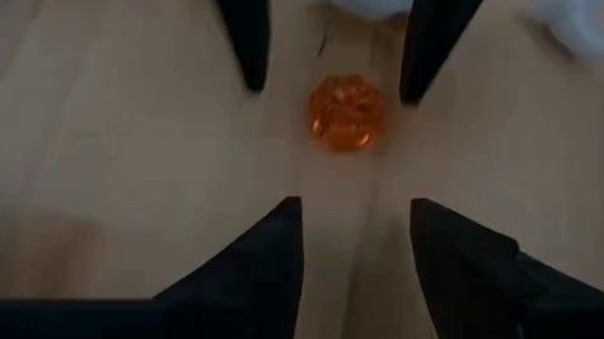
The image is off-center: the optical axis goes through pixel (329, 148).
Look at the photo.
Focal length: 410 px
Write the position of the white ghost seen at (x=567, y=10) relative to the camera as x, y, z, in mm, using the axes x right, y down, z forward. (84, -48, 143)
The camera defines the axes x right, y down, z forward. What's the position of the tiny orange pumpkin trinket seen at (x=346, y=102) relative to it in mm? (5, -14, 123)
